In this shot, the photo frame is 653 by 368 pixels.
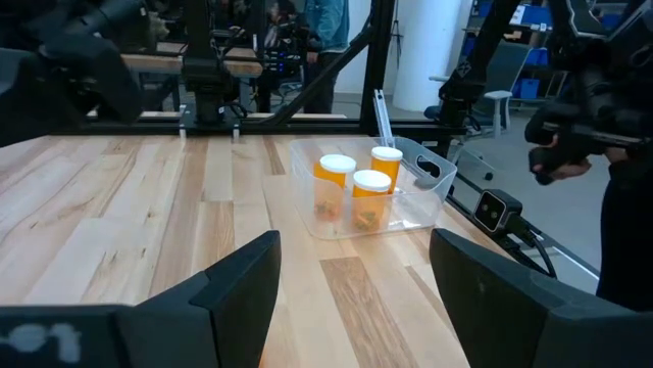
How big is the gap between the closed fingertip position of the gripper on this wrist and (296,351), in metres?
0.194

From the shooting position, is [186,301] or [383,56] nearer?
[186,301]

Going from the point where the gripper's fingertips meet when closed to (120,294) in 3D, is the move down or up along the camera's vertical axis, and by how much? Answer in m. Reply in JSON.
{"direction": "down", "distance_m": 0.078}

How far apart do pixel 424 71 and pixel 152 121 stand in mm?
3287

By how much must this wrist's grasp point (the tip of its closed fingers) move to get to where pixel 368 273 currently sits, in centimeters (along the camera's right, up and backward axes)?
(3.3, -7.3, -24.5)

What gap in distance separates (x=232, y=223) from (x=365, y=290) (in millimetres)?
190

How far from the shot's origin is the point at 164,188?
1.571 feet

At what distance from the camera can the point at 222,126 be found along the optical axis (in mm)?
700

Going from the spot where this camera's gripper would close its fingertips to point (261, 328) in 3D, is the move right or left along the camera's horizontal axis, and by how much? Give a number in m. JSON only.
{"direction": "left", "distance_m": 0.028}

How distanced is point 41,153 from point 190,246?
0.395m

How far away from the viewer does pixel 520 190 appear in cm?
252.7

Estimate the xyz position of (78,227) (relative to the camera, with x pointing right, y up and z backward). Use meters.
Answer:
(-0.291, -0.046, -0.379)

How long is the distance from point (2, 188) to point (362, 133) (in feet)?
2.157

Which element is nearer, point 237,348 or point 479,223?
point 237,348

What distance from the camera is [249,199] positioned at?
474 mm

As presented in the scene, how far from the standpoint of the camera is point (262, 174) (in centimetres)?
55.3

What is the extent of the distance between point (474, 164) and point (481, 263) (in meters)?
3.147

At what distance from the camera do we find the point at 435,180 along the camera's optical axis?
1.535ft

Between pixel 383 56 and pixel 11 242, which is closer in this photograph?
pixel 11 242

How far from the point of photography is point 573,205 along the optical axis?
2362 millimetres

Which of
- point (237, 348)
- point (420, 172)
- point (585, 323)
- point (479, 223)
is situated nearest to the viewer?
point (585, 323)

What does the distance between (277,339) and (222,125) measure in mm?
535

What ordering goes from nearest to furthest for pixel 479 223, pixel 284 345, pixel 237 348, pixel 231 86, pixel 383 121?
pixel 237 348
pixel 284 345
pixel 479 223
pixel 231 86
pixel 383 121

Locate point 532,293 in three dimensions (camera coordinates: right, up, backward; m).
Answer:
(0.039, -0.020, -0.062)

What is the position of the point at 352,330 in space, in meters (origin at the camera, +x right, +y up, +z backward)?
(0.020, -0.124, -0.286)

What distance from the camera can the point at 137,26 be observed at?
11.96 inches

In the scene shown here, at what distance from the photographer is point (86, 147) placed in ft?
1.924
